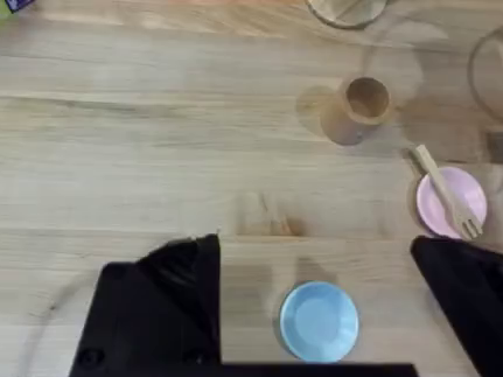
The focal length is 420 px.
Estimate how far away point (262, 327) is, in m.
0.422
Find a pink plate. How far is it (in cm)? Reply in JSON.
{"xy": [466, 188], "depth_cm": 46.6}
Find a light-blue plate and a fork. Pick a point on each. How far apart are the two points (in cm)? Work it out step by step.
Light-blue plate: at (319, 321), depth: about 42.5 cm
Fork: at (466, 223), depth: about 45.2 cm
Difference across the image: about 19.0 cm
Depth difference = 45.2 - 42.5 = 2.7 cm
Total distance = sqrt(difference across the image^2 + depth difference^2) = sqrt(19.0^2 + 2.7^2) = 19.2 cm
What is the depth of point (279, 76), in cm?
47.6
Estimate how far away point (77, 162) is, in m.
0.434
